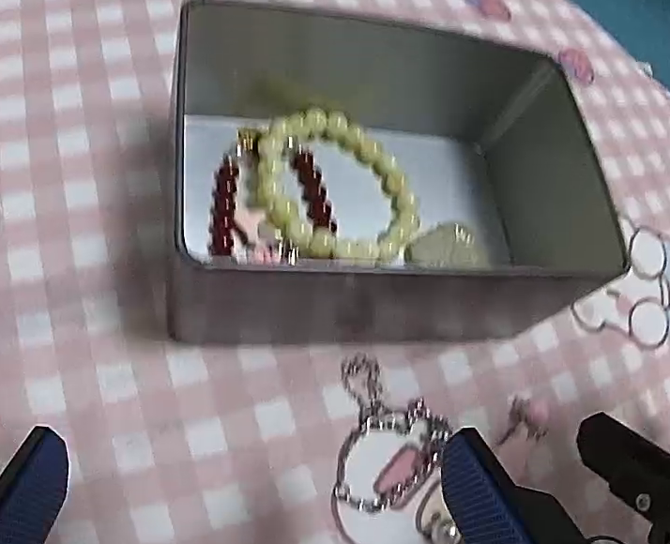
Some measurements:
Q: the depth at point (632, 144) (centimeters)? Digits only.
A: 31.0
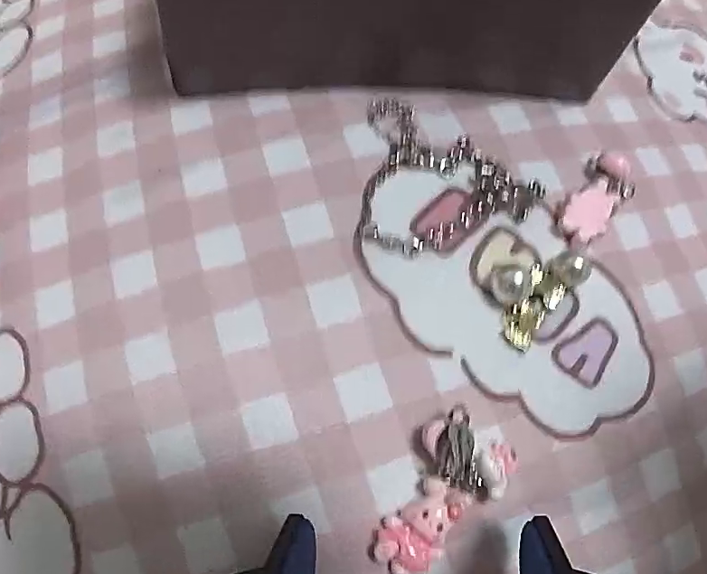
Q: the depth at point (627, 323) (centimeters)? Digits only.
A: 14.9
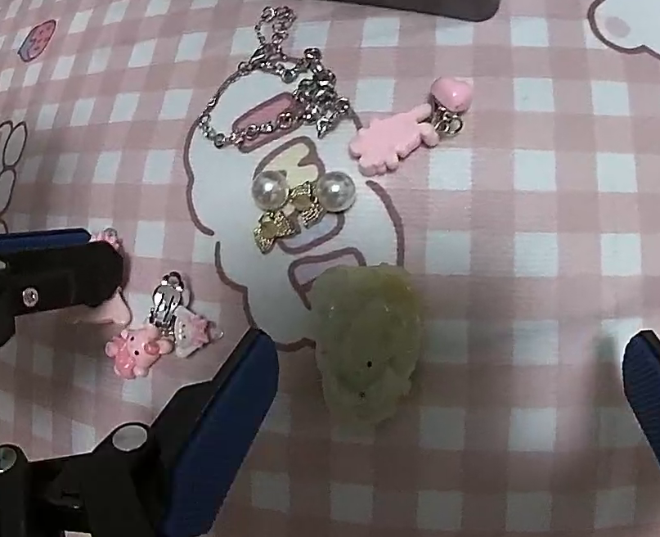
Q: the depth at point (558, 52) (centimeters)? Digits only.
A: 13.4
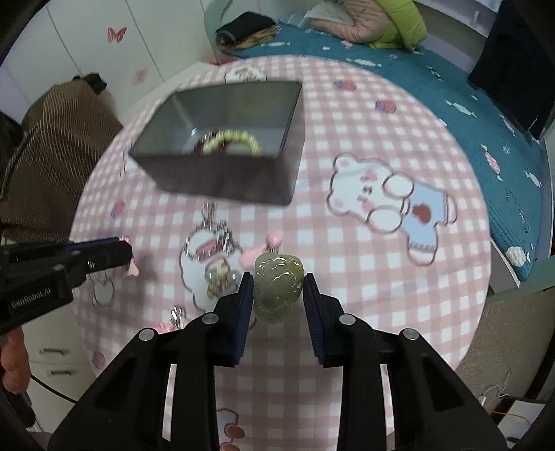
Q: the depth at point (285, 229) (centimeters)? Digits only.
A: 17.7
